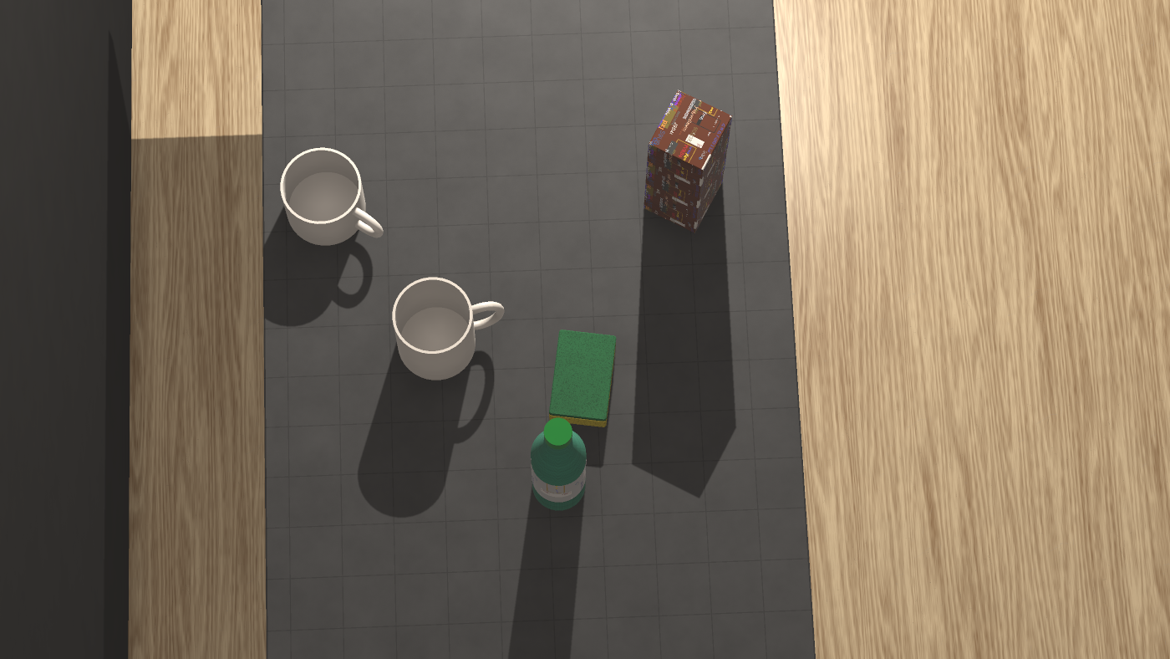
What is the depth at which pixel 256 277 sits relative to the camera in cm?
400.1

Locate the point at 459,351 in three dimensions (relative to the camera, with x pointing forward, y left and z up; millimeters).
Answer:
(3214, 140, -25)

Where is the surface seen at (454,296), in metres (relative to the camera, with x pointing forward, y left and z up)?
(3.246, 0.147, 0.037)

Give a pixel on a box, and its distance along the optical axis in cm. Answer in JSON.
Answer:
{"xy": [686, 160], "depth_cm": 313.9}

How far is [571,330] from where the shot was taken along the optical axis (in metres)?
3.269

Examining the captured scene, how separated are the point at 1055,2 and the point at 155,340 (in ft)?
4.469

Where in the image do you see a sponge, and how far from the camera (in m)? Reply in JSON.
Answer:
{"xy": [582, 378], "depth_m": 3.251}

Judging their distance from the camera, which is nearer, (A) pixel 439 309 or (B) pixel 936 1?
(A) pixel 439 309

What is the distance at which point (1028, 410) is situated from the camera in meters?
3.951

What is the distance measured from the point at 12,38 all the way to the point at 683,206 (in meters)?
0.767

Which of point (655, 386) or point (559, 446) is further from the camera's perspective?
point (655, 386)

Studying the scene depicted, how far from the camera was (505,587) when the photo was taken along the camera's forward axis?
3.214 meters

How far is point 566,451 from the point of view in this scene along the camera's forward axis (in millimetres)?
3057

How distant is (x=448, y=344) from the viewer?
3293 millimetres

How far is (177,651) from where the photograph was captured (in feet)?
12.622

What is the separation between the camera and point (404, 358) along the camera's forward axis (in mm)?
3261

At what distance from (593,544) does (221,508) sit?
0.841 metres

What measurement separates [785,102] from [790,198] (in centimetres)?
14.4

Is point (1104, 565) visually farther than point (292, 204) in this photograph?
Yes
